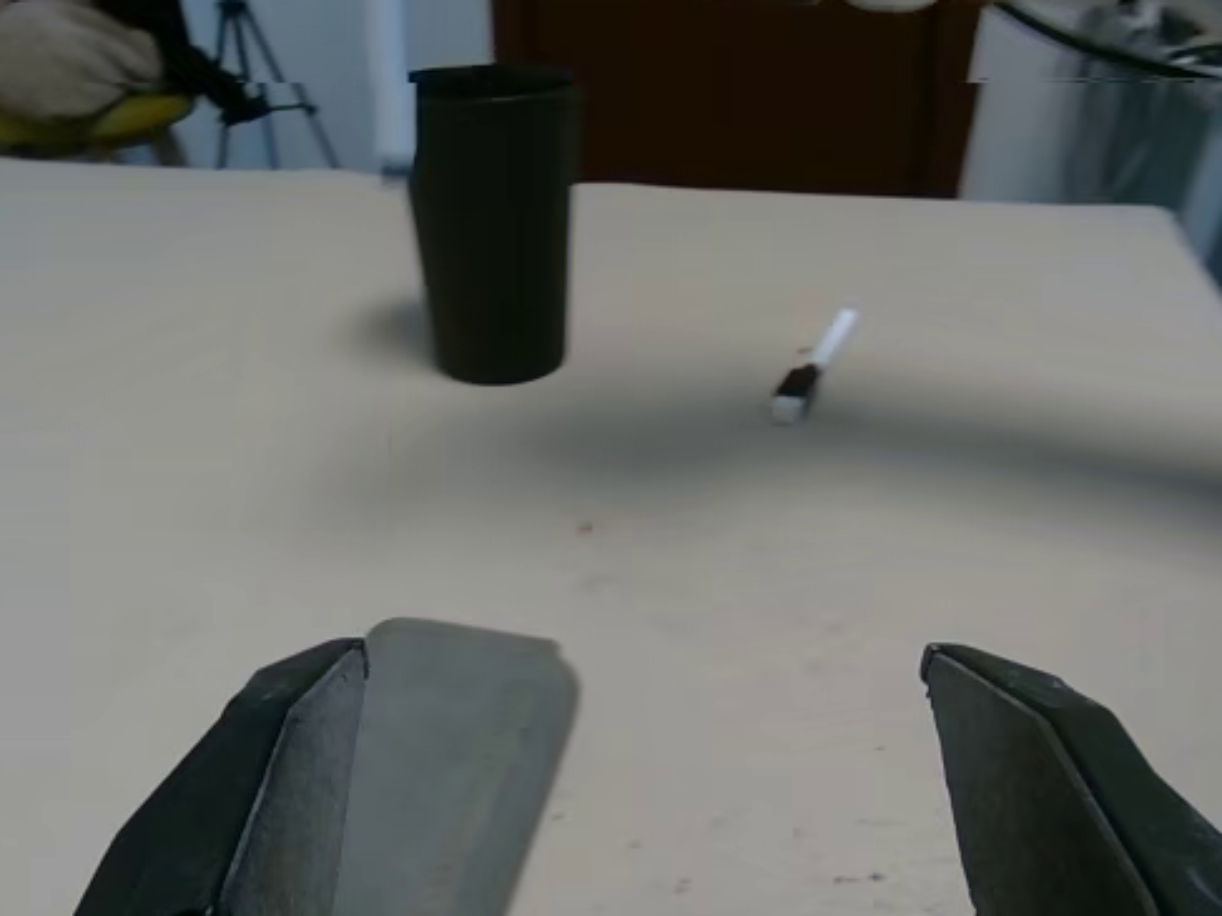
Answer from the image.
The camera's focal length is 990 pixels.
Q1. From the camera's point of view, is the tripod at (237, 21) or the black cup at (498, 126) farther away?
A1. tripod

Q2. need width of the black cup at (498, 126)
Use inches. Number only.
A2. 2.4

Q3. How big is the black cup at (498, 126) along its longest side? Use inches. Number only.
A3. 5.1

